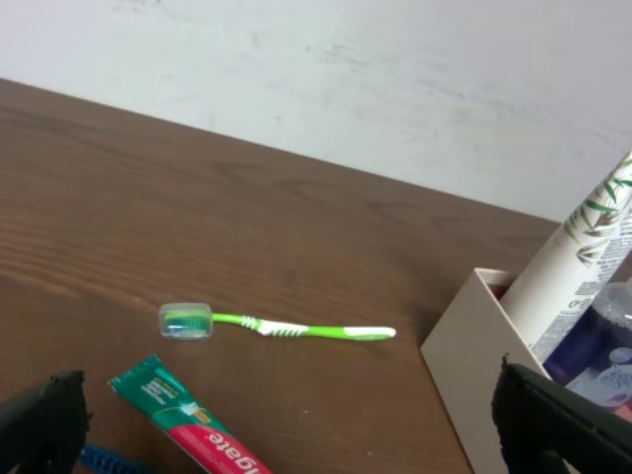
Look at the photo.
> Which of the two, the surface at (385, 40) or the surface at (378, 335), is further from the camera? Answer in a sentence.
The surface at (385, 40) is farther.
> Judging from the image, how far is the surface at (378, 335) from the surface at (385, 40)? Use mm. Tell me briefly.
Best guess: 371 mm.
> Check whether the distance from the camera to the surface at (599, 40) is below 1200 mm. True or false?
true
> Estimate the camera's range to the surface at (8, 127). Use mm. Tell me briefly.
Roughly 448 mm from the viewpoint.
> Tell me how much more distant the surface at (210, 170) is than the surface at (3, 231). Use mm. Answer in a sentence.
That's about 182 mm.
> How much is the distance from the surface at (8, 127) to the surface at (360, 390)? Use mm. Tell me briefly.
About 462 mm, straight-line.
